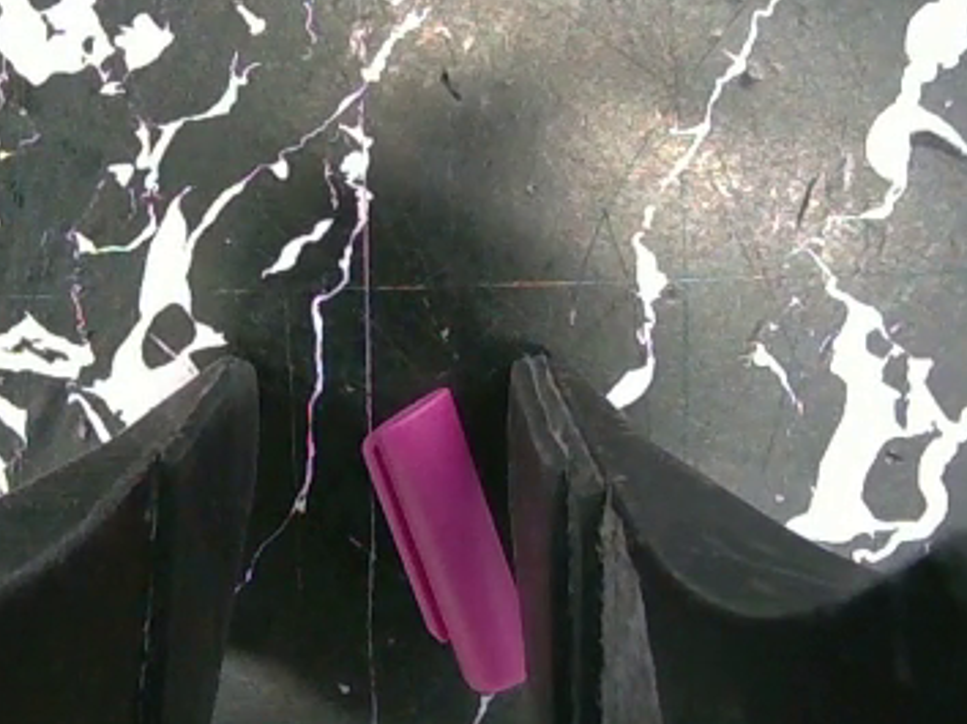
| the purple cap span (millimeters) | 42 |
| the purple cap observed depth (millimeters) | 148 |
